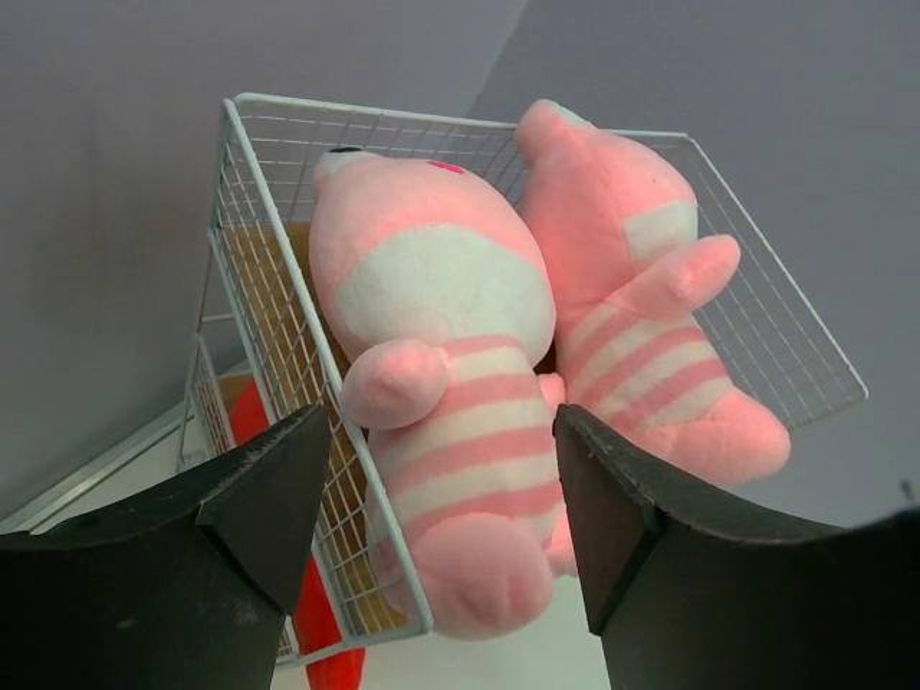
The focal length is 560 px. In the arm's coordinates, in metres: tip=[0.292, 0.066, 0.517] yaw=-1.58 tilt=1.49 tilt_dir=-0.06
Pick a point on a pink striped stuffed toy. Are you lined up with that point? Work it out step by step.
Pink striped stuffed toy: at (436, 298)
Going straight down, the gripper lands at: (402, 452)
Error right in the picture ≈ 0.002 m
Error up in the picture ≈ 0.047 m
Picture right, in the arm's axes = (cos(yaw), sin(yaw)) = (cos(-1.58), sin(-1.58)) = (-0.009, -1.000)
Picture up, in the arm's axes = (-sin(yaw), cos(yaw)) = (1.000, -0.009)
Move = error right × picture right + error up × picture up = 0.002 × (-0.009, -1.000) + 0.047 × (1.000, -0.009) = (0.047, -0.002) m
New position = tip + move = (0.292, 0.066) + (0.047, -0.002) = (0.339, 0.064) m
Length of the move = √(0.047² + (-0.002)²) = 0.047 m
Lined up (within 0.02 m)? 0.047 ≥ 0.02, so no
